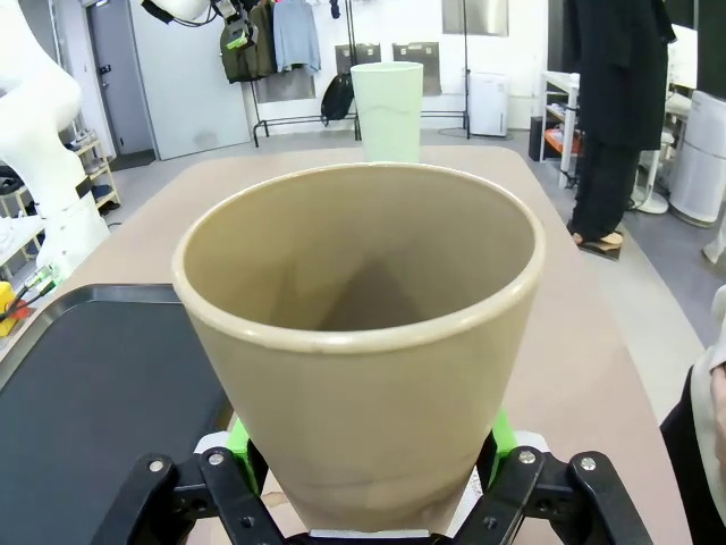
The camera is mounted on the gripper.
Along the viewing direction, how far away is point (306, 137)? approx. 369.3 cm
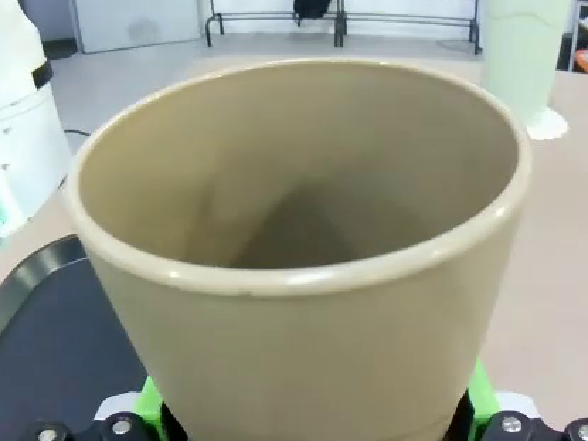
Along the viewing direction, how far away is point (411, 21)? approx. 354.3 cm
